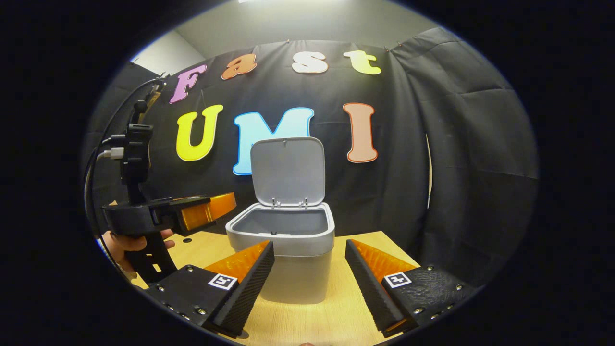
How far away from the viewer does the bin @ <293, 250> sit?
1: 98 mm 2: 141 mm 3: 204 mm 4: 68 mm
3: 204 mm
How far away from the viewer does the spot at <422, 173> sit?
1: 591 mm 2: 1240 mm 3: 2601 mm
1: 591 mm
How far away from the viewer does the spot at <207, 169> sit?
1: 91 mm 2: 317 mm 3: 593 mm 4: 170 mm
3: 593 mm
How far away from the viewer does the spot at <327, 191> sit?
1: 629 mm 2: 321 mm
1: 629 mm
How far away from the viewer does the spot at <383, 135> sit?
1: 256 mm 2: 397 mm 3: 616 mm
3: 616 mm
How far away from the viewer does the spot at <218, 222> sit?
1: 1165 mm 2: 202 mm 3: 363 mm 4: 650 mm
4: 650 mm
